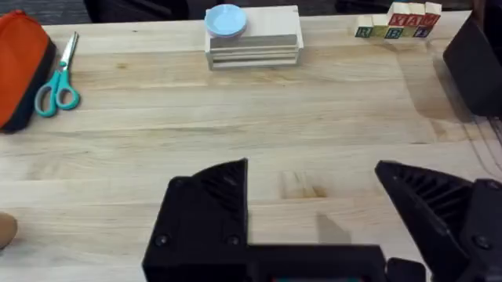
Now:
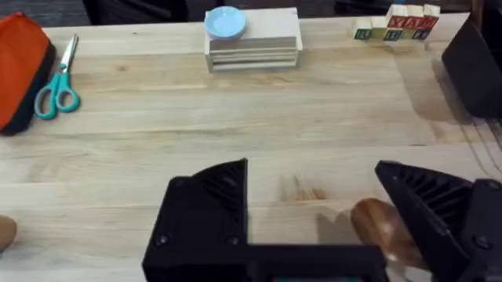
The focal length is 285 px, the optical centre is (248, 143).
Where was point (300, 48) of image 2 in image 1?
[300, 46]
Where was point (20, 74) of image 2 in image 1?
[21, 72]
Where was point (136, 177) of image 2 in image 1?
[137, 175]
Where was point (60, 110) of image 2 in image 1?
[59, 108]
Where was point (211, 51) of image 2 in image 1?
[211, 49]
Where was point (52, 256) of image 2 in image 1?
[53, 254]
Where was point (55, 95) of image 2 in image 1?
[55, 93]
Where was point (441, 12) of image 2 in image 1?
[443, 10]
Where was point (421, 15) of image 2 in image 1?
[423, 13]
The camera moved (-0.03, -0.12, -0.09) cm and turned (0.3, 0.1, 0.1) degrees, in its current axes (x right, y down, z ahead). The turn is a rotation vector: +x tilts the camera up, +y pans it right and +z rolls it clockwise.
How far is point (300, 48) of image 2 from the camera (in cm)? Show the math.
Same point in image 1: (300, 46)
Lens distortion: small
Corrected for the turn = (300, 46) rotated by (-0.3, -0.1, -0.1) degrees = (299, 48)
Shift in x = 299 - 300 = -1 px, too small to triangulate
Estimated depth ≈ 53.4 cm
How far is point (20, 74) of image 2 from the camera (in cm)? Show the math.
Same point in image 1: (21, 72)
Lens distortion: small
Corrected for the turn = (21, 72) rotated by (-0.3, -0.1, -0.1) degrees = (20, 74)
Shift in x = 20 - 20 = 0 px, too small to triangulate
Estimated depth ≈ 52.7 cm
